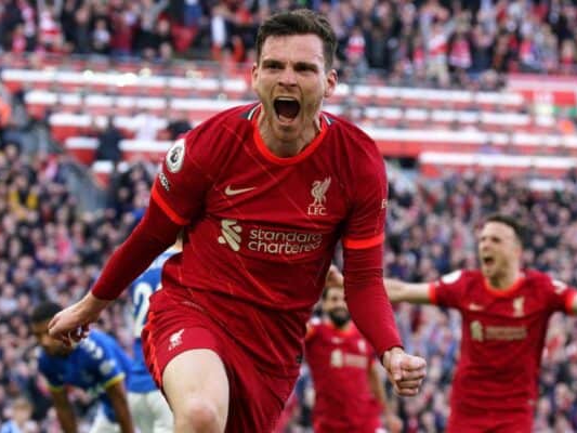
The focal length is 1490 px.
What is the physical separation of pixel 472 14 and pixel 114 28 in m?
10.5

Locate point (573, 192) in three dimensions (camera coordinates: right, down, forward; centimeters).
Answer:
(508, -43, 2655)

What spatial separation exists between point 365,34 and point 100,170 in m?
10.9

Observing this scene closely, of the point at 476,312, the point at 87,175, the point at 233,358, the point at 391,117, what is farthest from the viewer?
the point at 391,117

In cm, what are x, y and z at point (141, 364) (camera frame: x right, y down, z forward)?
(-102, 103, 1034)

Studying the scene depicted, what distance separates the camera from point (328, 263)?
6.54 metres

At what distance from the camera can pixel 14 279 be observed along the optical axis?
17786 millimetres

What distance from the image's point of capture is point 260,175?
627 centimetres

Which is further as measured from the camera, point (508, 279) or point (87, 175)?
point (87, 175)

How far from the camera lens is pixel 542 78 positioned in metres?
34.3

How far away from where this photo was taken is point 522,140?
30531 millimetres

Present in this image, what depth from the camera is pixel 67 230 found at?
19616 mm

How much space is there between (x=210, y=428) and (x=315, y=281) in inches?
40.7

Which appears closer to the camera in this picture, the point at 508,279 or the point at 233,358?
the point at 233,358

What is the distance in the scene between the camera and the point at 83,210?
74.1 ft

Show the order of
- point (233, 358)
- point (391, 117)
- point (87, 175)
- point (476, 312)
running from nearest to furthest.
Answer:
point (233, 358) < point (476, 312) < point (87, 175) < point (391, 117)

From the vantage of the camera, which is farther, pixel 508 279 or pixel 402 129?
pixel 402 129

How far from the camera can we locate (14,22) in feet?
89.9

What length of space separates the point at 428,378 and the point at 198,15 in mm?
14834

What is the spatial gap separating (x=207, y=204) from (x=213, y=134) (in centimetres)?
30

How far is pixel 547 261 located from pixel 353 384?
11105 millimetres

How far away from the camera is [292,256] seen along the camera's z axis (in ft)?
20.7

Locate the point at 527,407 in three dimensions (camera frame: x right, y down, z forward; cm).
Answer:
(156, 125, 973)
